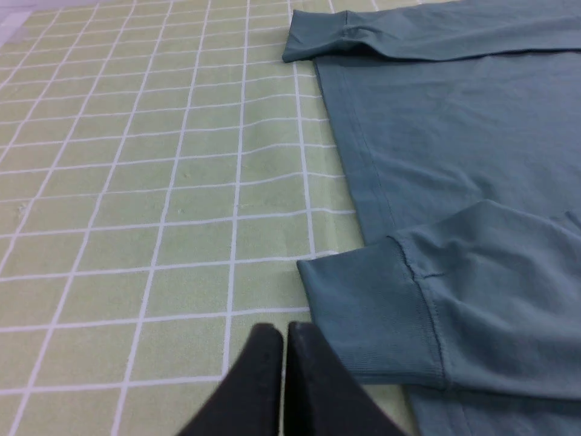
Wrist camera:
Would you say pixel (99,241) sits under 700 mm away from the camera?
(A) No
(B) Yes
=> (B)
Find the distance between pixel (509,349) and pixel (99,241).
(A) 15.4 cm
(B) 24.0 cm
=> (B)
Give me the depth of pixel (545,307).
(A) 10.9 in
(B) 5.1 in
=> (A)
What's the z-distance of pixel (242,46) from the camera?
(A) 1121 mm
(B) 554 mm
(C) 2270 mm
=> (B)
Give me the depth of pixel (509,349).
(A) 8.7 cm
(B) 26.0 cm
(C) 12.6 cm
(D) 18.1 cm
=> (B)
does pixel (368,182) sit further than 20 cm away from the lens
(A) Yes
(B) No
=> (A)
